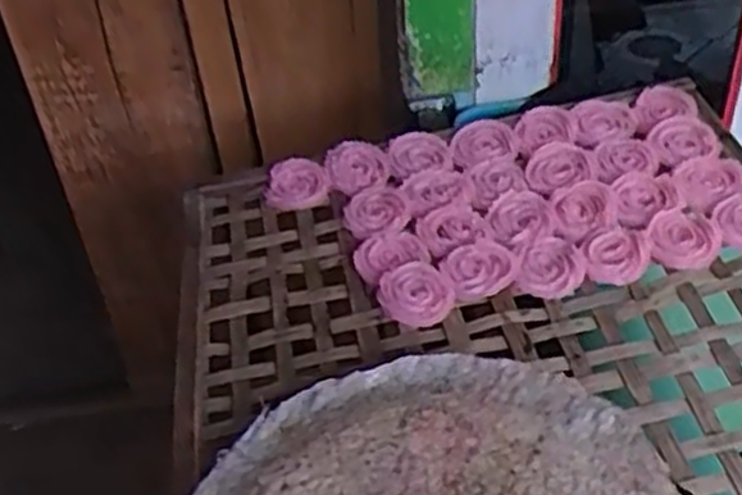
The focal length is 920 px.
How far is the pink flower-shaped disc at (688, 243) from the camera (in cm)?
90.8
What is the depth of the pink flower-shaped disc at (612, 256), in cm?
90.8
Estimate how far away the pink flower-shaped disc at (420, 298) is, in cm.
90.5
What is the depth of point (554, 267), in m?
0.91
